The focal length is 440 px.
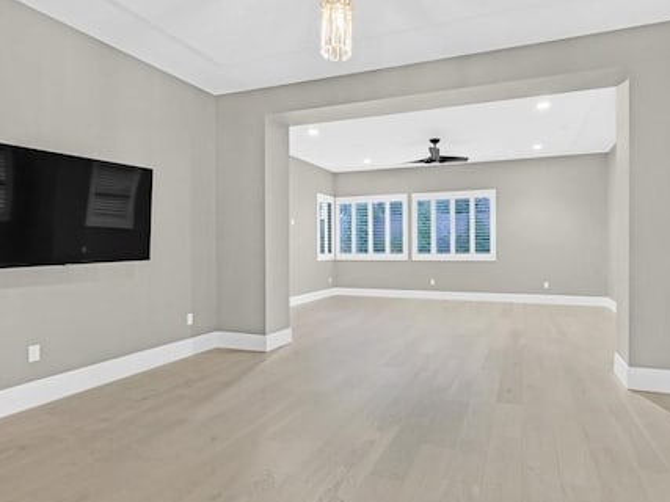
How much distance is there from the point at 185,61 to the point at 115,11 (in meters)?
0.90

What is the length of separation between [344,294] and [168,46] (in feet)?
24.5

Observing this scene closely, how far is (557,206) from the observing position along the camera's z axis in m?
8.74

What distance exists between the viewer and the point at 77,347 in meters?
3.79

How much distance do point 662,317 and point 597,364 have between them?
3.46ft

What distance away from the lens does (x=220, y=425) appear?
302 centimetres

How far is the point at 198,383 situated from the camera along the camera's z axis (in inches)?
155

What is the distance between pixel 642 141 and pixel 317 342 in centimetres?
396

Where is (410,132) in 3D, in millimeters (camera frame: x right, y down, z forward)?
(1220, -1895, 6932)

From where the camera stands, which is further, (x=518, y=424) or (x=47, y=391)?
(x=47, y=391)

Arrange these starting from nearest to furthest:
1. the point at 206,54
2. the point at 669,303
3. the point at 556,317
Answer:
the point at 669,303
the point at 206,54
the point at 556,317

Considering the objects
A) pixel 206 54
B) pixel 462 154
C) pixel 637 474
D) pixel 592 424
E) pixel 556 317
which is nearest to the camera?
pixel 637 474

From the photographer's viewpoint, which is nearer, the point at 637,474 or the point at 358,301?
the point at 637,474

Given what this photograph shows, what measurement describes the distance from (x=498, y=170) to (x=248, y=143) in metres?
6.16

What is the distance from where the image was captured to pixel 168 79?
15.2 ft

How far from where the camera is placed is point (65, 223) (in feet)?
11.6

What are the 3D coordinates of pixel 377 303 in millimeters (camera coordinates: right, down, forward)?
(895, 1072, 8998)

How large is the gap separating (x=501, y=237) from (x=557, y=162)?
74.9 inches

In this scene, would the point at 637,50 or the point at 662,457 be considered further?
the point at 637,50

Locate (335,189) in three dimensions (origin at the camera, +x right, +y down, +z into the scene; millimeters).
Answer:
(33, -1547, 10934)

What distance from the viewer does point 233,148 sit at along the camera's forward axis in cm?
520

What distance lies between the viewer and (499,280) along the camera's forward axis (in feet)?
30.4

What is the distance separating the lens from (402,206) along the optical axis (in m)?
10.2
